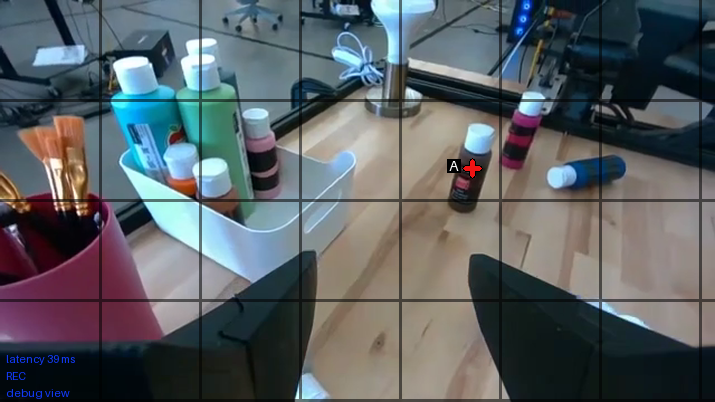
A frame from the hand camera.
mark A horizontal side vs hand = right
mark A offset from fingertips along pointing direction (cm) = 27
